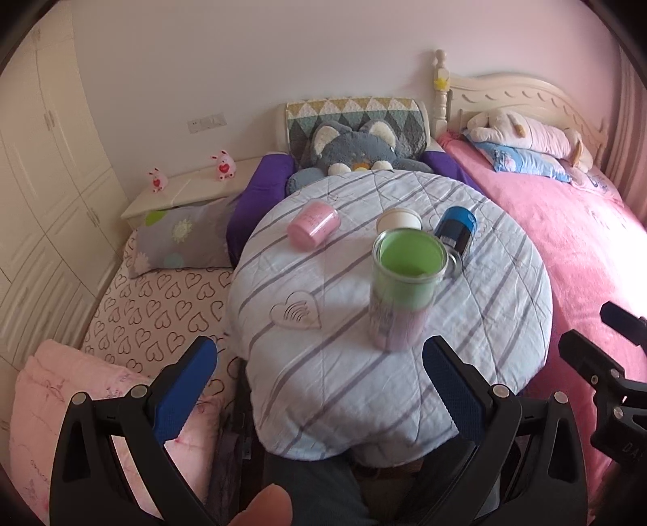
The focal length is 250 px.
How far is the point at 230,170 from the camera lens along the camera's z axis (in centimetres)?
119.5

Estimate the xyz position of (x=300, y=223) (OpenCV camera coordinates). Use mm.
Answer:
(-26, -64, 368)

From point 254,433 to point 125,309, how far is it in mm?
810

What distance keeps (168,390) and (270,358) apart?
0.755 ft

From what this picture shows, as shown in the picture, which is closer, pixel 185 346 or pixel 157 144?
pixel 185 346

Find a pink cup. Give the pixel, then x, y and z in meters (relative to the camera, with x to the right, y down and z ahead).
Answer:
(313, 223), at (-0.006, -0.064, 0.370)

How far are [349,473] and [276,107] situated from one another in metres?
1.485

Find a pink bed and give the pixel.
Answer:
(574, 243)

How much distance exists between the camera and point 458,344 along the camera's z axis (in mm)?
259

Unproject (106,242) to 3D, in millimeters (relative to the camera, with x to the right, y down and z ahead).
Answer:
(-1541, -176, 1332)

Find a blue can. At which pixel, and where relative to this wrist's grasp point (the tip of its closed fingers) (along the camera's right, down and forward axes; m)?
[455, 231], offset (0.195, -0.085, 0.183)

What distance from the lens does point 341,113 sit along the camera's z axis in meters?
0.996

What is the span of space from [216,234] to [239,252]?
289 millimetres

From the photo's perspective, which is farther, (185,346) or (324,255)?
(185,346)

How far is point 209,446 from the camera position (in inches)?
17.57

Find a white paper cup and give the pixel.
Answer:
(398, 221)

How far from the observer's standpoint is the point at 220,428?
52.0cm

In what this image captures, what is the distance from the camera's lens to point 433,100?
101.6 cm

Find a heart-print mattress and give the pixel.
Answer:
[162,308]

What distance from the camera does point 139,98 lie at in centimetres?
98.3

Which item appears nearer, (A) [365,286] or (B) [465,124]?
(A) [365,286]

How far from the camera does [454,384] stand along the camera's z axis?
0.077 metres

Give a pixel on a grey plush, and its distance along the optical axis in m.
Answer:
(356, 150), 0.945 m
